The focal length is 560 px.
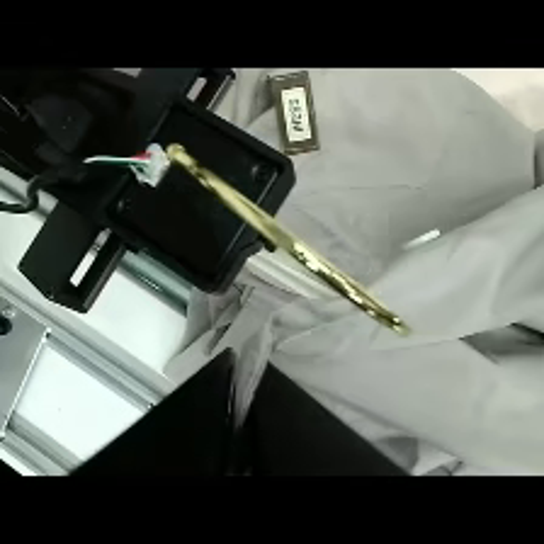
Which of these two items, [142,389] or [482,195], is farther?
[142,389]

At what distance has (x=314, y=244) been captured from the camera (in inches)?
16.66

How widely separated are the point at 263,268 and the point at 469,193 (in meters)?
0.156

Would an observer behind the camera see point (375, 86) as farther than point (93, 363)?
No

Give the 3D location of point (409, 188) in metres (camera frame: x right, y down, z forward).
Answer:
(0.125, -0.082, 0.400)

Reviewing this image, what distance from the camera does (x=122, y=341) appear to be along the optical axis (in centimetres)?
52.2

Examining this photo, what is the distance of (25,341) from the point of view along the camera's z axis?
0.540 m

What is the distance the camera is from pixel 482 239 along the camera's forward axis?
0.367m

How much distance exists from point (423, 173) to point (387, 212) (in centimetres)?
3.6

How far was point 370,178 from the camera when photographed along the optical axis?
40.7 cm

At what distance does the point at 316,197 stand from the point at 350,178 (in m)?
0.028

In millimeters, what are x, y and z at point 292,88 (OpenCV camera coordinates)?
(40, -149, 388)

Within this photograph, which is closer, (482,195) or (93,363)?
(482,195)

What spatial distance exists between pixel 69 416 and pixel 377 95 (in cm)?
41.3

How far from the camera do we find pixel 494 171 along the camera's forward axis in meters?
0.379

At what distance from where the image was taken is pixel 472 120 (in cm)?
37.7

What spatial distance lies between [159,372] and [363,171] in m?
0.256

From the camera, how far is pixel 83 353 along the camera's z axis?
54.0 cm

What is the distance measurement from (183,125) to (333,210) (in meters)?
0.218

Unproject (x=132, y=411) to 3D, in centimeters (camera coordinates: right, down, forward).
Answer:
(-10.0, 10.6, 53.9)

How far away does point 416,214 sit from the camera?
0.403 m
